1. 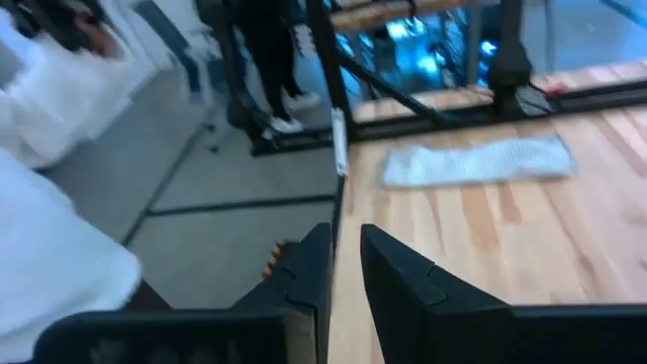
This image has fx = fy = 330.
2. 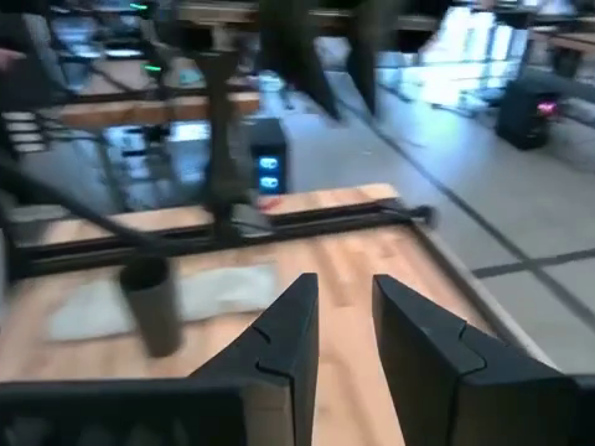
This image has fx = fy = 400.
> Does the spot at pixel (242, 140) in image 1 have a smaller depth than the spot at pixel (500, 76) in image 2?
yep
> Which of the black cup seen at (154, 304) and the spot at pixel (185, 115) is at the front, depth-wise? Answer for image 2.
black cup seen at (154, 304)
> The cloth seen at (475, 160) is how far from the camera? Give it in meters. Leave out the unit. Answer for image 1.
0.67
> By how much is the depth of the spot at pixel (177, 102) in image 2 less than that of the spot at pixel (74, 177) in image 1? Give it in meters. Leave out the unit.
1.43
